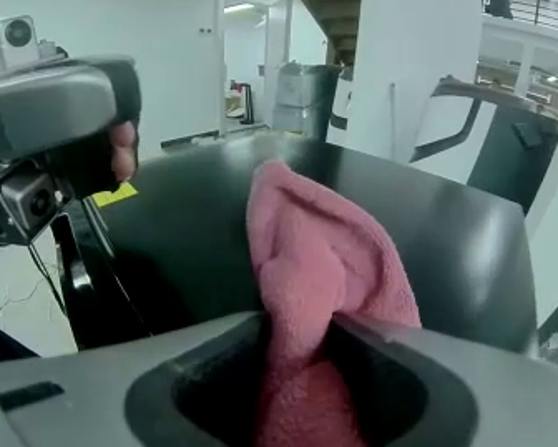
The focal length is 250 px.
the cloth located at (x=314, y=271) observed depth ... 10.5 cm.
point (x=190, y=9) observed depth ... 247.5 cm.
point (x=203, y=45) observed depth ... 287.1 cm.
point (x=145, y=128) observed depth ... 297.4 cm.
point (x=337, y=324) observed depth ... 9.6 cm.
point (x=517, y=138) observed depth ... 77.9 cm.
